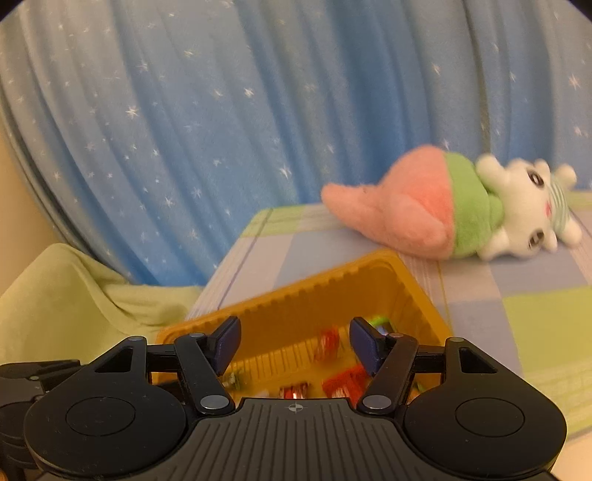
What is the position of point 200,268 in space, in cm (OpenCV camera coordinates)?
(-29.9, 3.9, 84.0)

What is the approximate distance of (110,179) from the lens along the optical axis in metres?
0.733

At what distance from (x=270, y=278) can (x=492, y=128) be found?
480 millimetres

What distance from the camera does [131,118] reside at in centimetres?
52.7

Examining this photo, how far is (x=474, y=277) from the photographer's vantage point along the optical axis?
0.952ft

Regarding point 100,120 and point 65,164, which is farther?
point 65,164

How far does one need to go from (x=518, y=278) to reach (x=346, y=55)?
458 mm

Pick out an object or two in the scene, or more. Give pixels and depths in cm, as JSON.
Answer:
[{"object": "small red candy", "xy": [329, 342], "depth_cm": 27.6}]

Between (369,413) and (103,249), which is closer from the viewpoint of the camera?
(369,413)

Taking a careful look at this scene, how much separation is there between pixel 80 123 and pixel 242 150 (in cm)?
59.8

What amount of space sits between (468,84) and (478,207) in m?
0.245

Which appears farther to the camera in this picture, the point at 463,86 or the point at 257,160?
the point at 257,160

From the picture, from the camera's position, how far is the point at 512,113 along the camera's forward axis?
359mm

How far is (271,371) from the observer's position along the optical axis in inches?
11.14

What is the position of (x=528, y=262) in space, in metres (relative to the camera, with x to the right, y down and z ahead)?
(0.309, 0.009, 0.271)

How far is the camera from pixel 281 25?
14.39 inches

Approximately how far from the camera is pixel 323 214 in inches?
20.06

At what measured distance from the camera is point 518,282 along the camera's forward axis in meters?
0.257
